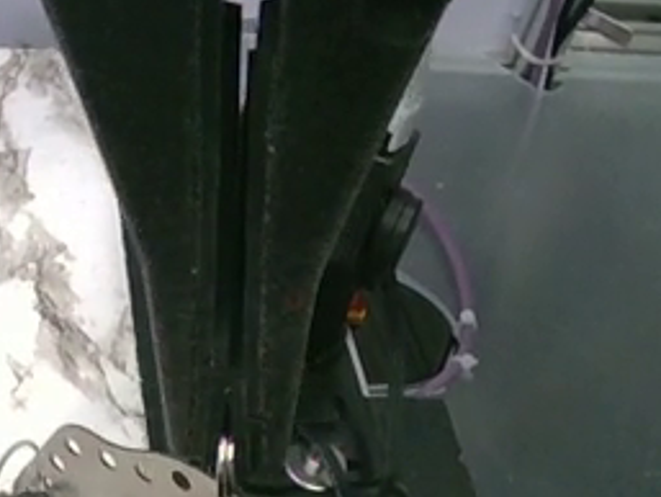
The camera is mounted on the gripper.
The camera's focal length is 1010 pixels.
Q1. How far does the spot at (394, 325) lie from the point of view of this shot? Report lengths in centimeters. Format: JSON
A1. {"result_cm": 56.9}

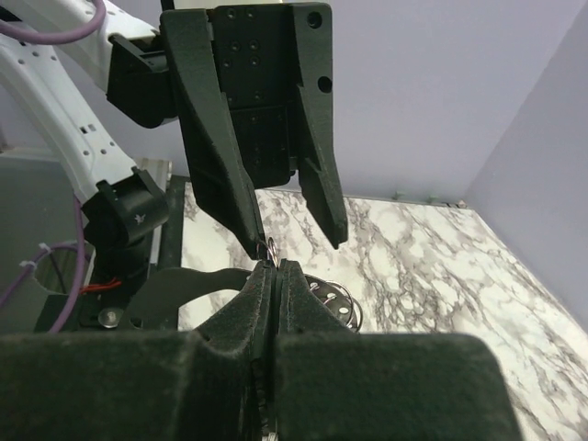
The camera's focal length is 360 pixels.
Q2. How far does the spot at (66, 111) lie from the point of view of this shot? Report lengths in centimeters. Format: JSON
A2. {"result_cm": 39.0}

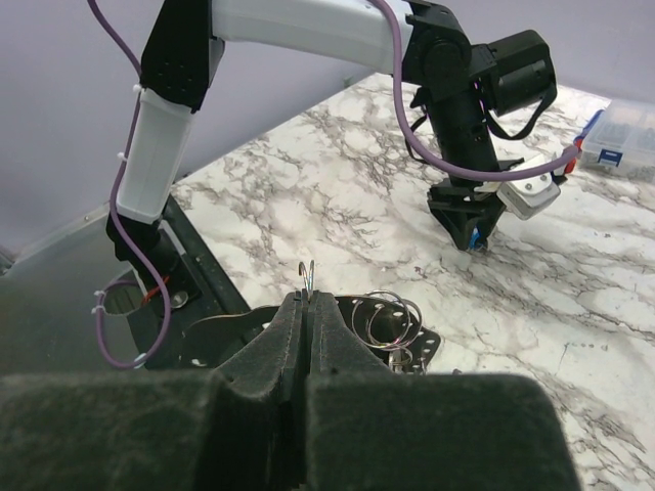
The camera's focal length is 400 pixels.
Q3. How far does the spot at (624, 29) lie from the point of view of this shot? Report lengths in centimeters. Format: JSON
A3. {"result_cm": 63.4}

